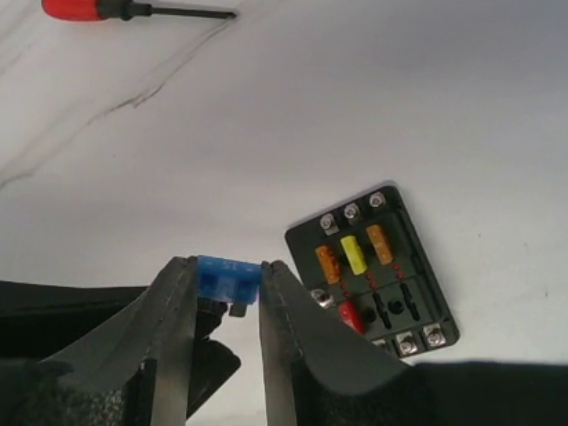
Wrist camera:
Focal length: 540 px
1. If you measured straight from the fuse box at pixel [372, 272] to the screwdriver at pixel [131, 6] with a ruler, what would you get? I need it in meters.
0.238 m
2. quick q: the screwdriver at pixel [131, 6] farther from cam than the spot at [295, 291]?
Yep
3. Is the blue fuse at pixel [222, 275] or is the fuse box at pixel [372, 272] the farther one from the camera?
The fuse box
4. How much farther off is the spot at [71, 75] than the spot at [447, 414]? I need it in meters.
0.374 m
5. distance camera the worktop at pixel [414, 37]
I need it in meters.
0.276 m
6. Estimate depth: the spot at [144, 243]. I need it in meters.
0.379 m
7. Depth of the spot at [479, 294] from the viewer? I need it in meters.
0.271 m
8. Who's closer to the camera, the spot at [122, 261] or the spot at [502, 28]?
The spot at [502, 28]
